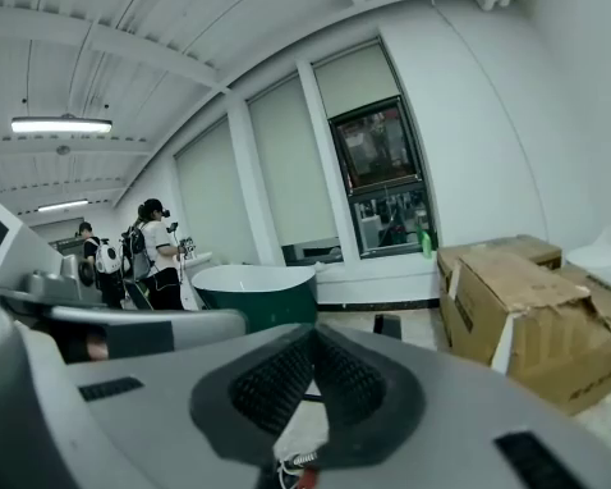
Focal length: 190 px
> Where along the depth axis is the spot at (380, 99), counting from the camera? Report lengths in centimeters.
140.7 centimeters
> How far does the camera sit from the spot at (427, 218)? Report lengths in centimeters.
158.6 centimeters
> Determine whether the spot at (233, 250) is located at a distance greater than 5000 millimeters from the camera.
No
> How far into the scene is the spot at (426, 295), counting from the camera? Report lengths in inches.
57.8 inches
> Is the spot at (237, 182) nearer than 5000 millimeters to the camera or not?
Yes
